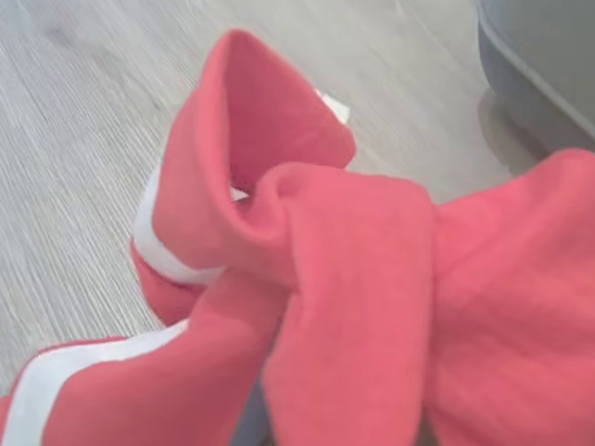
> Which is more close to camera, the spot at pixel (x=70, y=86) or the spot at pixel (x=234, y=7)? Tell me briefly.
The spot at pixel (x=70, y=86), I think.
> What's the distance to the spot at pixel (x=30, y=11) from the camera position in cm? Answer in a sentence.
Its depth is about 71.9 cm.
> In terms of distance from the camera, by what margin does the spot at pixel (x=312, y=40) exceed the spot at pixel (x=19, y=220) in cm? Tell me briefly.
Estimated 17.3 cm.
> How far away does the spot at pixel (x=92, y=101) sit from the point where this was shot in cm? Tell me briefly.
64.3 cm, roughly.
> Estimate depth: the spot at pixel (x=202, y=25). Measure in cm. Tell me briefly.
Maybe 72.7 cm.
